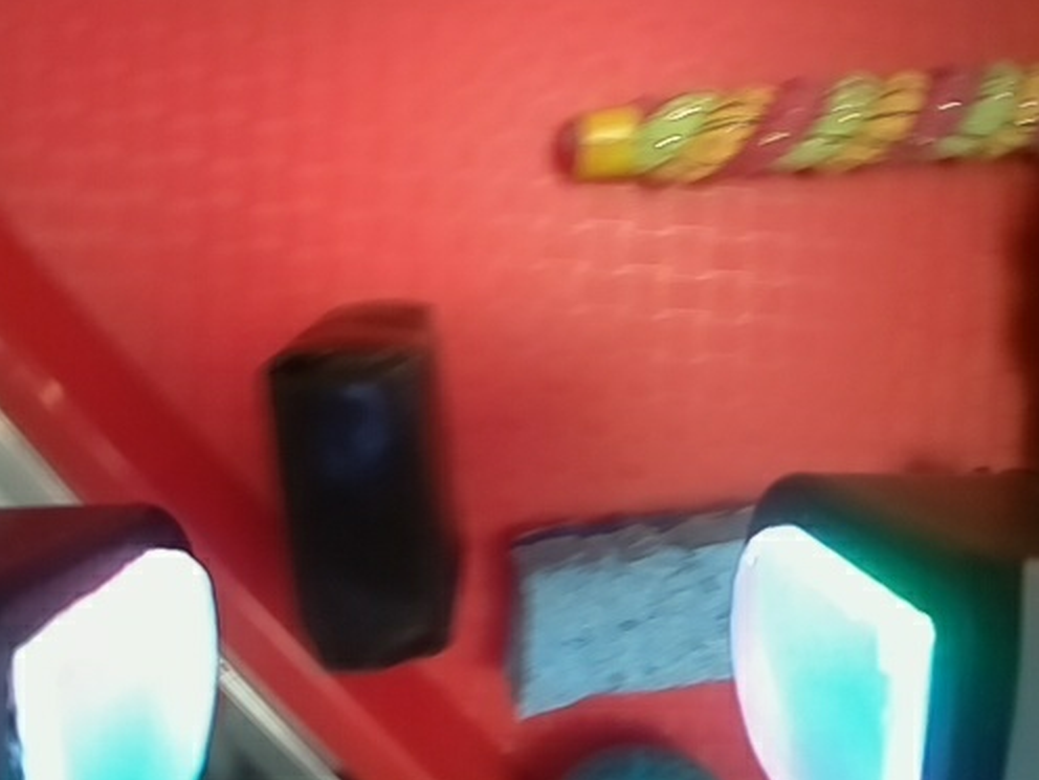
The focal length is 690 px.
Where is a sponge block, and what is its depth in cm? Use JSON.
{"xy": [625, 602], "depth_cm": 11.7}
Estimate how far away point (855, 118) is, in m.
0.118
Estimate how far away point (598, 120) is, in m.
0.121
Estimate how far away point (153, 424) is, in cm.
13.0
